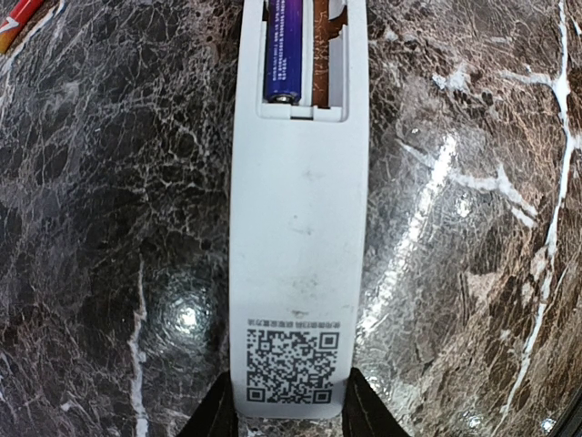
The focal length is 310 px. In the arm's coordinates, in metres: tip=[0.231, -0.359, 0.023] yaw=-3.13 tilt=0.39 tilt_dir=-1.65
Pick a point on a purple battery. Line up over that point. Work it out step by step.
Purple battery: pixel (285, 13)
Going straight down, the gripper lands at: (290, 385)
Gap right in the image ~ 0.000 m
Gap up in the image ~ 0.113 m
Image right, in the arm's axes = (cos(yaw), sin(yaw)) = (cos(-3.13), sin(-3.13)) = (-1.000, -0.012)
Image up, in the arm's axes = (-sin(yaw), cos(yaw)) = (0.012, -1.000)
Move = gap right * image right + gap up * image up = 0.000 * (-1.000, -0.012) + 0.113 * (0.012, -1.000) = (0.001, -0.113) m
Target = tip + move = (0.231, -0.359) + (0.001, -0.113) = (0.232, -0.472) m
Length of the move = sqrt(0.001**2 + (-0.113)**2) = 0.113 m
Lined up before the move (within 0.02 m)? 0.113 >= 0.02, so no
